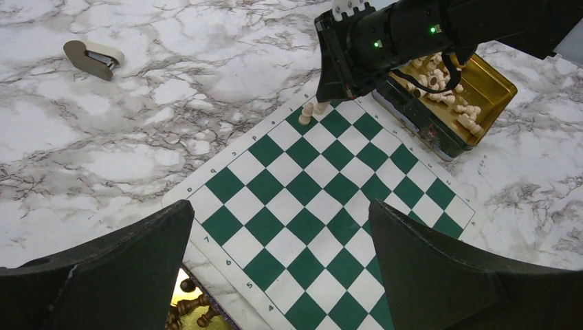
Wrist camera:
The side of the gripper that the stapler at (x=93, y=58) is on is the left.
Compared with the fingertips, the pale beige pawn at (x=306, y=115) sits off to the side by 2.7 centimeters right.
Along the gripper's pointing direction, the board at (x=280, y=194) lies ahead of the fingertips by 14.6 centimeters.
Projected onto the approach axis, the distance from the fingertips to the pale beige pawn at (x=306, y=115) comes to 24.9 centimeters.
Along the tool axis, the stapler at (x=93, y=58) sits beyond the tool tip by 28.8 centimeters.
